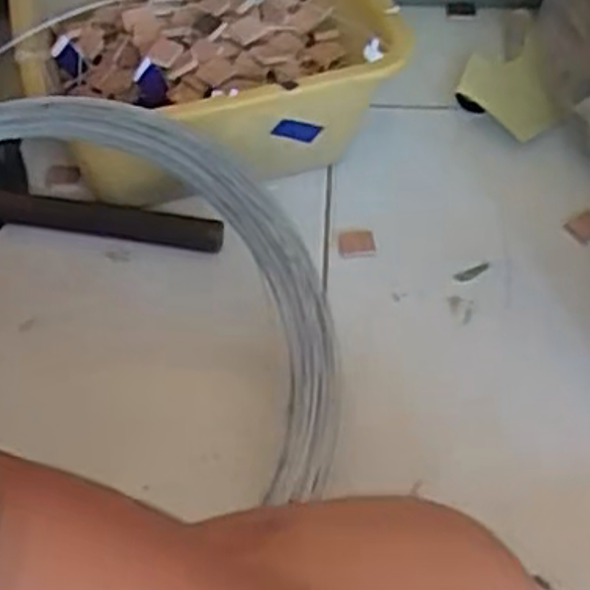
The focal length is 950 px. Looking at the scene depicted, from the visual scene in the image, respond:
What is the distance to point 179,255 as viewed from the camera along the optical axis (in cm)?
69.7

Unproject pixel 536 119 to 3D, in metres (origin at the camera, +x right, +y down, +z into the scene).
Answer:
(0.188, -0.139, 0.755)

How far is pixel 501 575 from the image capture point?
383 mm

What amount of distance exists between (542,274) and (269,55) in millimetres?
252

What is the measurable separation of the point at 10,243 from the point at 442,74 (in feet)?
1.284

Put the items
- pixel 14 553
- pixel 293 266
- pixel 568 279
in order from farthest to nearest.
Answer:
1. pixel 568 279
2. pixel 293 266
3. pixel 14 553

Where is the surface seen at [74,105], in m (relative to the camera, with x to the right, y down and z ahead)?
(-0.141, -0.121, 0.589)

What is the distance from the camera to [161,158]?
59.3cm

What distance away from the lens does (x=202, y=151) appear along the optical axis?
23.56 inches

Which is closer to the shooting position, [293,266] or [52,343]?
[293,266]

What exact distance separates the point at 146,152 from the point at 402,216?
0.734 ft

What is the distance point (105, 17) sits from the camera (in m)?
0.742

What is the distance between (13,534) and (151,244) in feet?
1.387

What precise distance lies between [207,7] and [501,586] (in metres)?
0.503

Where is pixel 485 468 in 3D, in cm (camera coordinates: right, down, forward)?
(11.2, 10.1, 59.4)

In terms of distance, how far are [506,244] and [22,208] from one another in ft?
1.182

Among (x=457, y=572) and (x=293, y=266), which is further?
(x=293, y=266)

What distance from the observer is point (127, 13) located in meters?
0.726

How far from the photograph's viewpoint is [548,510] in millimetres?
580

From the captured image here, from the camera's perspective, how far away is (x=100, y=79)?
73.8 cm

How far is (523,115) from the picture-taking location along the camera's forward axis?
2.506ft

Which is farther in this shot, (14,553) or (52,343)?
(52,343)

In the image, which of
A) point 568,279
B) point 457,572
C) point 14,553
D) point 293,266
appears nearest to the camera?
point 14,553
